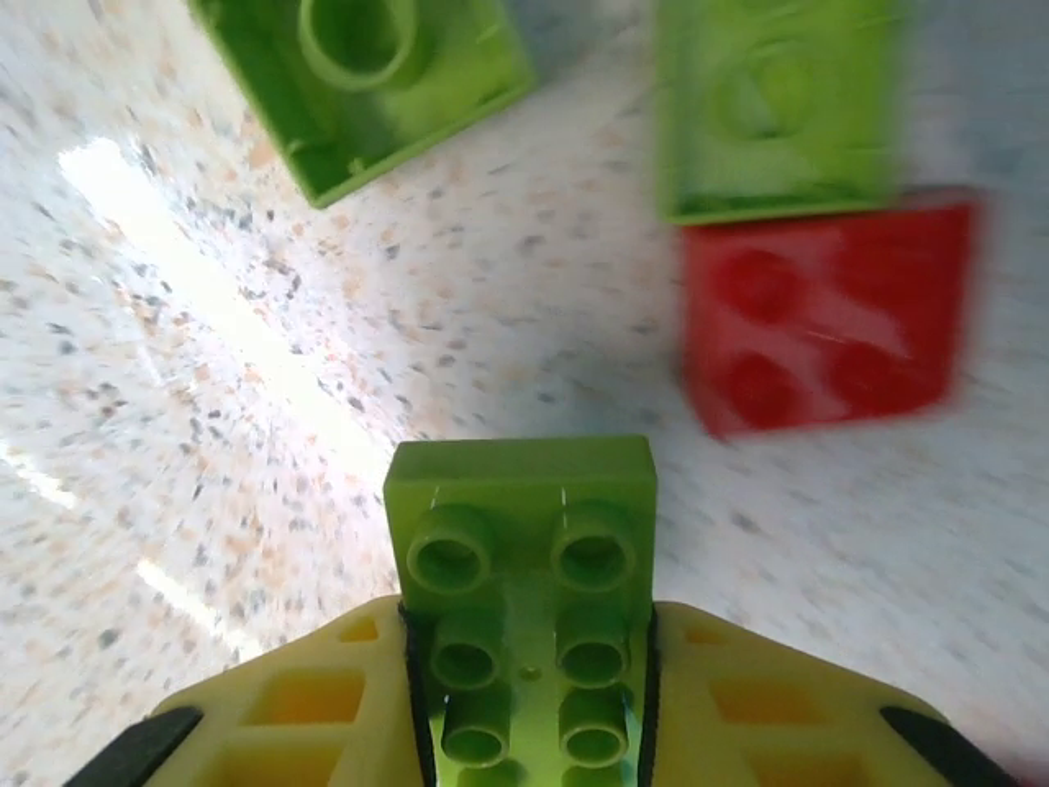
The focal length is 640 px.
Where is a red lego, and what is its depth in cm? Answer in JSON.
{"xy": [825, 320], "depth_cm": 9.2}
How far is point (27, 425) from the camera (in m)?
0.118
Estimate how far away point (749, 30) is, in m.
0.085
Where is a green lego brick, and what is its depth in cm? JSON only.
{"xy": [522, 536], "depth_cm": 7.8}
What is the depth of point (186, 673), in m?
0.142
